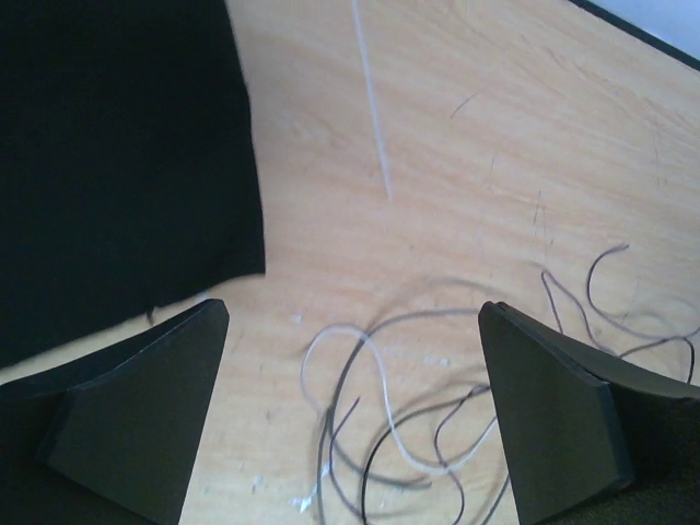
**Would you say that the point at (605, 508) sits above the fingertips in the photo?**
No

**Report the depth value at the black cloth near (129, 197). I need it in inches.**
9.7 in

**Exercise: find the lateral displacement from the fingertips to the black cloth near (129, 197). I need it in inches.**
Left 4.8 in

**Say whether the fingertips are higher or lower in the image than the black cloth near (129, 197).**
Lower

